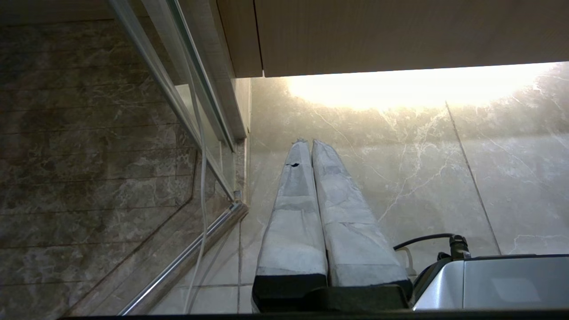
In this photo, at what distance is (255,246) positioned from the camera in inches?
23.62

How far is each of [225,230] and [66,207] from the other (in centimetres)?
32.8

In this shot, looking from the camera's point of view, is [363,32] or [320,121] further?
[320,121]

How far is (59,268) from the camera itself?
55.0cm

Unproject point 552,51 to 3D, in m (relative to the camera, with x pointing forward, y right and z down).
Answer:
(0.572, 0.551, -0.225)

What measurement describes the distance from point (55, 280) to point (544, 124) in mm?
1180

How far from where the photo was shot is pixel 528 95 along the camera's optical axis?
0.792 meters

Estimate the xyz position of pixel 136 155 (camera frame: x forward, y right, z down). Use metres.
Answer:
(0.661, -0.323, -0.020)

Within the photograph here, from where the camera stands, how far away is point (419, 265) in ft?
1.975

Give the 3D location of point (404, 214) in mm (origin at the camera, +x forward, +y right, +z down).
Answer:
(643, 282, 113)

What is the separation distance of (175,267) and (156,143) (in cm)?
28.9

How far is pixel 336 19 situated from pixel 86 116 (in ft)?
2.040

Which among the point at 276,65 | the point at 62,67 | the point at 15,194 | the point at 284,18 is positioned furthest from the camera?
the point at 62,67

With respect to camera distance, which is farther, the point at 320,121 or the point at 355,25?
the point at 320,121

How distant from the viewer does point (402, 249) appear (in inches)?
24.42

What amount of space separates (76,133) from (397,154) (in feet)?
2.530

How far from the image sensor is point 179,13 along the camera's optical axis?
13.33 inches

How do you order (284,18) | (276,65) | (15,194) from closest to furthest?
(284,18) → (276,65) → (15,194)

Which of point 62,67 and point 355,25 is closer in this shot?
point 355,25

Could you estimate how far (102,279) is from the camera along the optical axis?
0.539 metres

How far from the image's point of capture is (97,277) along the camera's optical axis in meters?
0.541

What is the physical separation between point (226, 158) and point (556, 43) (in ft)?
2.260

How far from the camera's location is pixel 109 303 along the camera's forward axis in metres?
0.523
